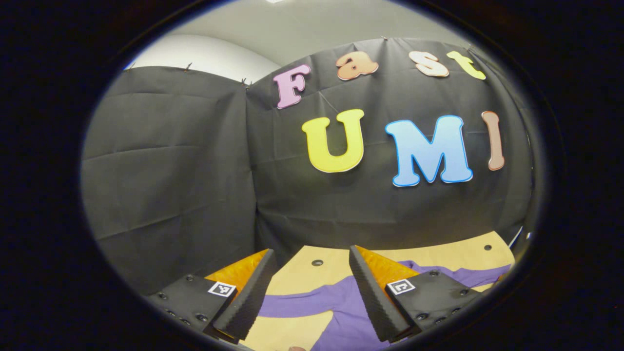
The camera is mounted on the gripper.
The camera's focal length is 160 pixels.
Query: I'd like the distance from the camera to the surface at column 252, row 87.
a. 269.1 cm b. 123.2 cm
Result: b
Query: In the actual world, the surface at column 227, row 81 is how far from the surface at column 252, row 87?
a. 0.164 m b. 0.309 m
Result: b
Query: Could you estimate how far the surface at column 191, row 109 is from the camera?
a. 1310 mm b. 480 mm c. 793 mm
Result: c
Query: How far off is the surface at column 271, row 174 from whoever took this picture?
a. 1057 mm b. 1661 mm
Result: a
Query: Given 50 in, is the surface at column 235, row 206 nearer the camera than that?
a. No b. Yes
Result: b
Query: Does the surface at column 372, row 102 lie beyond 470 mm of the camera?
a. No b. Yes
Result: b
